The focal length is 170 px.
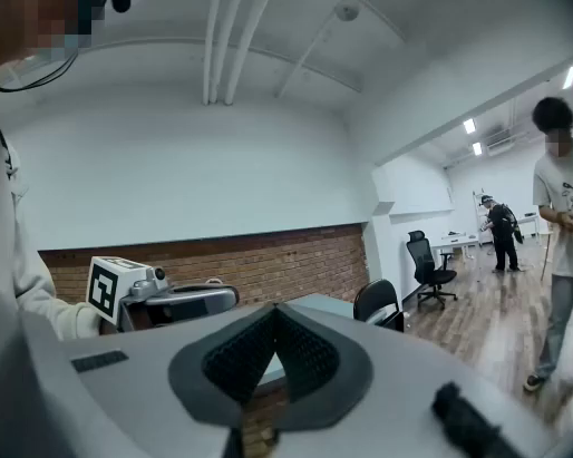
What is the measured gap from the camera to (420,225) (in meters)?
3.118

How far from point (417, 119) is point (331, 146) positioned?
1.057 m

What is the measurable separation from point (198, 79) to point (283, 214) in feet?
5.623

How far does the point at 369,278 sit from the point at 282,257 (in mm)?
1322

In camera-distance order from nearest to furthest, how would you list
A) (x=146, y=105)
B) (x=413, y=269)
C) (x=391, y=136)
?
(x=146, y=105), (x=391, y=136), (x=413, y=269)

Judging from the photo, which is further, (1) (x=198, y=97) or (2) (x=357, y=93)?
(2) (x=357, y=93)

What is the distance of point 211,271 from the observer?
1269 mm

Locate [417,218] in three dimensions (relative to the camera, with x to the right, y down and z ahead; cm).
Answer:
(277.1, -18.8, 308.5)

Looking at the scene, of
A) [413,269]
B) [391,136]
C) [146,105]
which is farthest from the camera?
[413,269]

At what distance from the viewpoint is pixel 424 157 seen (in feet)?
12.637

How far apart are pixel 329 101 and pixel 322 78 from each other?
1.426 ft

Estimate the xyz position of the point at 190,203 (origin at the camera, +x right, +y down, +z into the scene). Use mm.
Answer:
(-745, -196, 1171)

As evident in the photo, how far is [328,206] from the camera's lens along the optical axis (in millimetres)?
1774

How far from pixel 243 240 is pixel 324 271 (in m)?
0.942

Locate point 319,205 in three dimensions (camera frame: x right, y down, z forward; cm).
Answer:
(34.3, -24.1, 171.9)

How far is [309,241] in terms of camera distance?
175.5cm

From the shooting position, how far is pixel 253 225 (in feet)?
4.511

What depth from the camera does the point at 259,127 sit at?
1.550m

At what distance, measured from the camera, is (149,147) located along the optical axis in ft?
3.476

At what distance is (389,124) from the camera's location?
5.444 ft

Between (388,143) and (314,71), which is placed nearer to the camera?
(314,71)

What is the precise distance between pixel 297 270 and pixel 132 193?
1.594 metres
